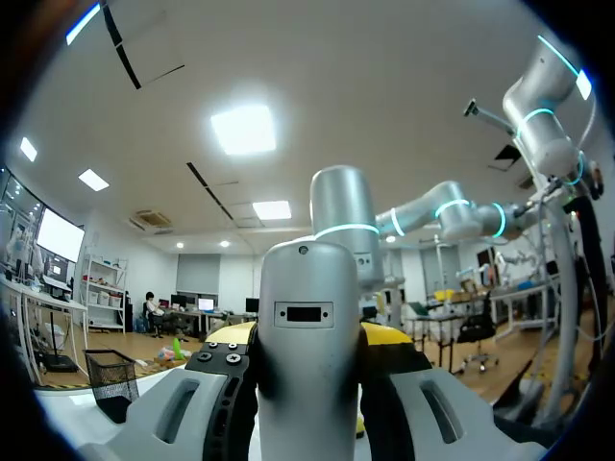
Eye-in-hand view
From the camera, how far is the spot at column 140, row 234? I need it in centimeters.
377.2
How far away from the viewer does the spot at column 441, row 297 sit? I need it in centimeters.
395.2
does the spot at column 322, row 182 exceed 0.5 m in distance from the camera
No
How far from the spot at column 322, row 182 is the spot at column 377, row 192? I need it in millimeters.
3030
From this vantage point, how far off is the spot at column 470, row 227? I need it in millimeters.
478
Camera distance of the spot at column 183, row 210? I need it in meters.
3.207
